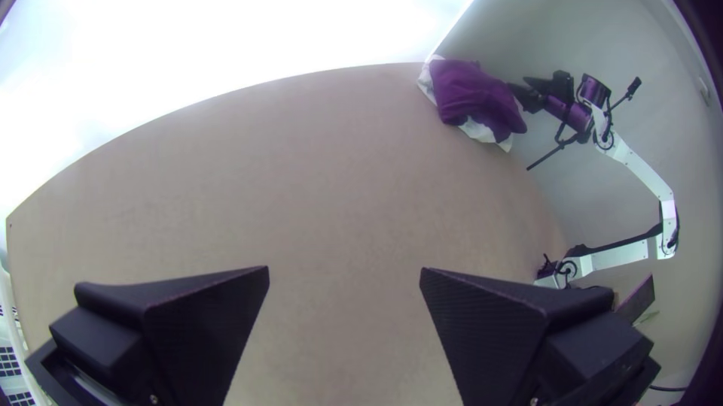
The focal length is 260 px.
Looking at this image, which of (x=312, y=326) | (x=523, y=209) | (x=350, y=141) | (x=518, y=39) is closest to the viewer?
(x=312, y=326)

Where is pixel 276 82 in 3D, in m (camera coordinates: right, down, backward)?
(-0.126, -0.238, -0.439)

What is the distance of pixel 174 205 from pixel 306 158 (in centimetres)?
20.8

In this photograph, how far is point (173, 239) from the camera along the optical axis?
0.916 ft

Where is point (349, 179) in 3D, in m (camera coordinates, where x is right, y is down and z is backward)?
(0.009, -0.045, -0.404)

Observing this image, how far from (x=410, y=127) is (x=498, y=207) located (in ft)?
0.881

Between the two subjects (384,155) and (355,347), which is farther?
(384,155)

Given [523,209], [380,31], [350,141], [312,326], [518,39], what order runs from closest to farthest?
[312,326], [350,141], [523,209], [380,31], [518,39]

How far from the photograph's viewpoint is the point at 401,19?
71.2cm

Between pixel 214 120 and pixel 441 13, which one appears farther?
pixel 441 13

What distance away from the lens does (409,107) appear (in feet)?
1.764

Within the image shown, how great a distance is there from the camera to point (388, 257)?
1.224 feet

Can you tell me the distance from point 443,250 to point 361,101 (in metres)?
0.326

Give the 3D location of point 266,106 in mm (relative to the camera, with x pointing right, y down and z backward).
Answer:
(-132, -175, -408)

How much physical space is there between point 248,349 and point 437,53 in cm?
127.1

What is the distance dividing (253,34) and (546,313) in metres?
0.727

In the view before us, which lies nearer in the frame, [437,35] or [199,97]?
[199,97]

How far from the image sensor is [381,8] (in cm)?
63.4

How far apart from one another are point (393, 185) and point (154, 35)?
598 mm

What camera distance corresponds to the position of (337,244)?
13.96 inches

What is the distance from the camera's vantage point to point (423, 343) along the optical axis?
33.4 cm

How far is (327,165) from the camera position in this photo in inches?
15.81

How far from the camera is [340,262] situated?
0.346m
